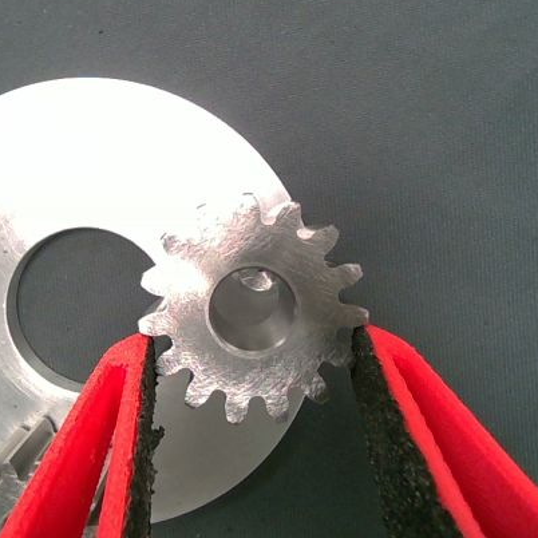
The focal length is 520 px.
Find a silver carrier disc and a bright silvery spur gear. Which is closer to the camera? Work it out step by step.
Silver carrier disc: pixel (123, 158), depth ≈ 14.9 cm
Bright silvery spur gear: pixel (269, 335), depth ≈ 9.5 cm
Compare the depths: 9.5 < 14.9
Closer to the camera: bright silvery spur gear
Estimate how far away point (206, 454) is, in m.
0.154
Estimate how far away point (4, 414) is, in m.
0.156
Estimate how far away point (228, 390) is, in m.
0.091
